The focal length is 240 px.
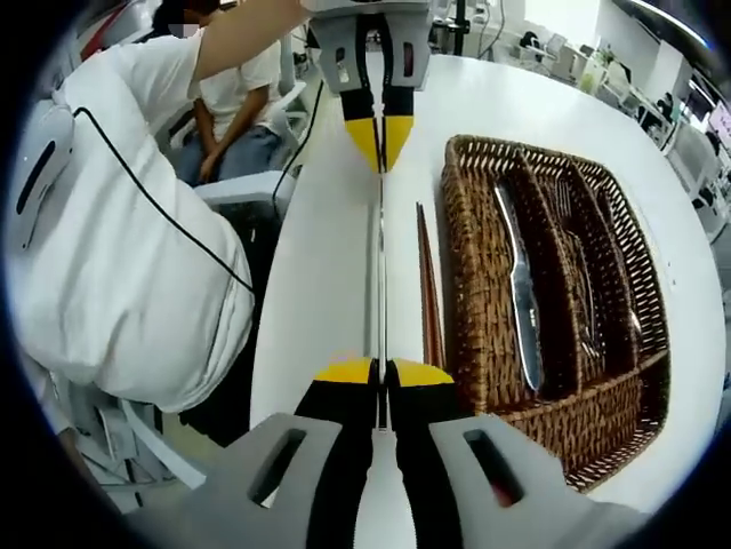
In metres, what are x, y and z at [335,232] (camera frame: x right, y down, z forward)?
(-0.041, -0.024, 0.232)

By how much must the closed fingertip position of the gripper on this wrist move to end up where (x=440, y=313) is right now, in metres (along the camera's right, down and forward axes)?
(0.039, -0.009, 0.062)

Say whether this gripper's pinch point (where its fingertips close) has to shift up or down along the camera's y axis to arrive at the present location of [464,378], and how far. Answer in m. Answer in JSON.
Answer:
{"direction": "down", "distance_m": 0.027}

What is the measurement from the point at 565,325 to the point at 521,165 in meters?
0.163

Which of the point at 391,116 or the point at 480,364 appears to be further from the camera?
the point at 391,116

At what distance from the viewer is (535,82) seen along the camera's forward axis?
1.428 ft

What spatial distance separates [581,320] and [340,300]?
0.753 ft

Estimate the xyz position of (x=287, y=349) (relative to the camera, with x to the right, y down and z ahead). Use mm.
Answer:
(-75, 76, 181)

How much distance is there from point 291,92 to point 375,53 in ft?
1.156

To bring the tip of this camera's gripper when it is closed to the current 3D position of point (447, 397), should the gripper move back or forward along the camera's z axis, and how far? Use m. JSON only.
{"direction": "back", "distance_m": 0.054}

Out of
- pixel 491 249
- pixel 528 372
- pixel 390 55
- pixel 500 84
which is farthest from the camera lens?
pixel 500 84

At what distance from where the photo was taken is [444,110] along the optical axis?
334 mm

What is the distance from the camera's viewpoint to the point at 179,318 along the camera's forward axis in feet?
0.662

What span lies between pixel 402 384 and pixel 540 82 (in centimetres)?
80.2

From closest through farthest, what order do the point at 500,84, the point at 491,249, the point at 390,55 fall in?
the point at 390,55
the point at 491,249
the point at 500,84

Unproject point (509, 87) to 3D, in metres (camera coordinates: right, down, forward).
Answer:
(0.306, -0.393, 0.398)

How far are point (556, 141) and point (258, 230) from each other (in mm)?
556

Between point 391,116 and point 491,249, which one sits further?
point 491,249

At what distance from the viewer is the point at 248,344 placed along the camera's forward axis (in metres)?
0.291

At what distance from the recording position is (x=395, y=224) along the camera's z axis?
23.3 centimetres

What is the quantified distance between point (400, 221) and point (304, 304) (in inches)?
4.70

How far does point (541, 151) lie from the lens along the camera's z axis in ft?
0.690

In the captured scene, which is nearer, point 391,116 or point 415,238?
point 391,116

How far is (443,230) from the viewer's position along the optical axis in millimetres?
227

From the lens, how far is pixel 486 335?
175 mm

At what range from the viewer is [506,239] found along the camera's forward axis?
21.0 centimetres

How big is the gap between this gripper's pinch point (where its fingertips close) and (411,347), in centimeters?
5.7
